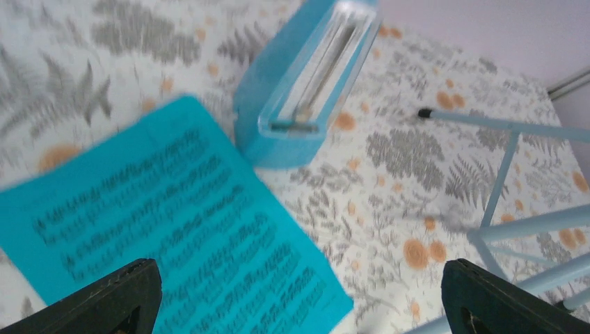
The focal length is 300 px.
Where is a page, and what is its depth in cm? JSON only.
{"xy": [161, 197], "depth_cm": 29.6}
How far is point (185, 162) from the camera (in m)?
0.317
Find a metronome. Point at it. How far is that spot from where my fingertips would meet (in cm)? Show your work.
Where the fingertips would meet: pixel (302, 275), depth ≈ 9.5 cm
Metronome: pixel (302, 73), depth ≈ 25.4 cm
Forward = object depth − fingertip depth = 25.4 − 9.5 = 15.9 cm
Right of the fingertips ≈ 0.3 cm
Down from the fingertips ≈ -11.3 cm
Straight-line distance = √(forward² + right² + down²) = √(15.9² + 0.3² + (-11.3)²) = 19.5 cm
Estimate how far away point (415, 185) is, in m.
0.440
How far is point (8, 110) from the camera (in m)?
0.276
